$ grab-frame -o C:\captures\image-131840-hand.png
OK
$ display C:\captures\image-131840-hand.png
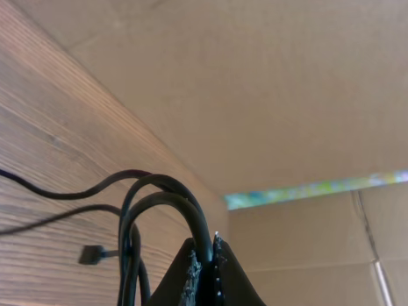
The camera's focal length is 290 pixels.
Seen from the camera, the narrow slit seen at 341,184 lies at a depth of 88.1 cm.
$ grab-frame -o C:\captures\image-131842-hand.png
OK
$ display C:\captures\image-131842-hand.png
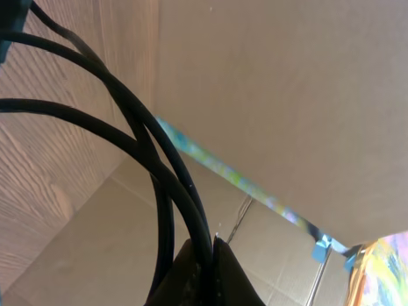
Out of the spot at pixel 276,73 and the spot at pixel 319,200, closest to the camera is the spot at pixel 276,73.
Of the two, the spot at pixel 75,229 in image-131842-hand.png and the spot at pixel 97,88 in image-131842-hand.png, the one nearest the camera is the spot at pixel 97,88 in image-131842-hand.png.
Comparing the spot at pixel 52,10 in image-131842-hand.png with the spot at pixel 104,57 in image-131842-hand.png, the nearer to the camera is the spot at pixel 52,10 in image-131842-hand.png.
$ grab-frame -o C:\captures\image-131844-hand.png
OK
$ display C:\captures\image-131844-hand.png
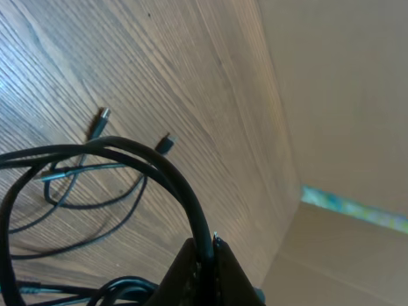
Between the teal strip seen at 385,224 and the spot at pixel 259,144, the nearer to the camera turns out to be the spot at pixel 259,144.
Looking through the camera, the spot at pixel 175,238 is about 50.8 cm away.
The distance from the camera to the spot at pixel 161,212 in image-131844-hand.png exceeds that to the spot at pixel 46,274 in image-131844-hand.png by 13.0 cm.
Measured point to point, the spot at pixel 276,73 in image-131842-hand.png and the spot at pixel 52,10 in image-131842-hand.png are 38.2 cm apart.
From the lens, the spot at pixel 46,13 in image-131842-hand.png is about 36.4 cm away.
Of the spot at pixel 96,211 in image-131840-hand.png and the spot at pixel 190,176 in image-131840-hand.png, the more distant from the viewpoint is the spot at pixel 190,176 in image-131840-hand.png.
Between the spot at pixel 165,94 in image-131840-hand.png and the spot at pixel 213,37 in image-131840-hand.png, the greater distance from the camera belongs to the spot at pixel 165,94 in image-131840-hand.png.
